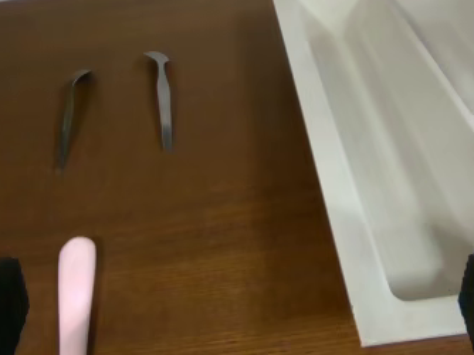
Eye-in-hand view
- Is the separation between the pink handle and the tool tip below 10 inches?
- Yes
